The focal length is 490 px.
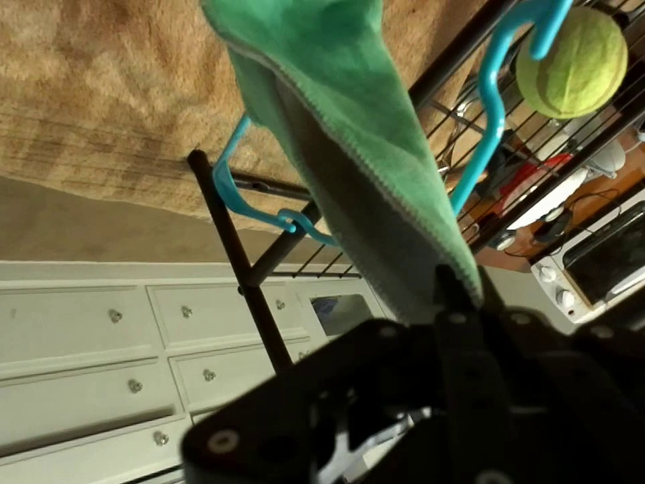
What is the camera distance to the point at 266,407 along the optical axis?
0.10m

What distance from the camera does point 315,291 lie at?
251.2cm

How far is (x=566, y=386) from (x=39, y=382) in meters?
1.71

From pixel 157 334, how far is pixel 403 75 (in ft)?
5.17

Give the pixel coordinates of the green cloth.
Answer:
(365, 134)

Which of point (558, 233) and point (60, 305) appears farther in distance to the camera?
point (60, 305)

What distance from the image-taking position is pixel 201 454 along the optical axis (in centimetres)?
8.3

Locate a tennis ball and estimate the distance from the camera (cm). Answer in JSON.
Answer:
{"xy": [580, 73], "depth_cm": 26.5}

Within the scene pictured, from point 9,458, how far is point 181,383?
0.52m

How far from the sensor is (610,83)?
10.65 inches

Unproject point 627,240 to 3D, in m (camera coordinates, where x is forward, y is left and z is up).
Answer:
(1.134, -0.739, 0.003)

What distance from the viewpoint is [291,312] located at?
2.29 metres

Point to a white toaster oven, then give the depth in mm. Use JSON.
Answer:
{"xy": [627, 255], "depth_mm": 1125}

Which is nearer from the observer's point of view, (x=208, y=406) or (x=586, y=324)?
(x=586, y=324)

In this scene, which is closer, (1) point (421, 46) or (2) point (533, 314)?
(2) point (533, 314)

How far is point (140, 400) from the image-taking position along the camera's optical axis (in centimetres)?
162.2

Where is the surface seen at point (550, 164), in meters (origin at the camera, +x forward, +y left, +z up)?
(0.615, -0.296, 0.101)

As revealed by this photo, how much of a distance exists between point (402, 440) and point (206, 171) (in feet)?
1.29

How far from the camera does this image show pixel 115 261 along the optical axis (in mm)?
1940

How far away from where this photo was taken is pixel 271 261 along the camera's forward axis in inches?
15.26
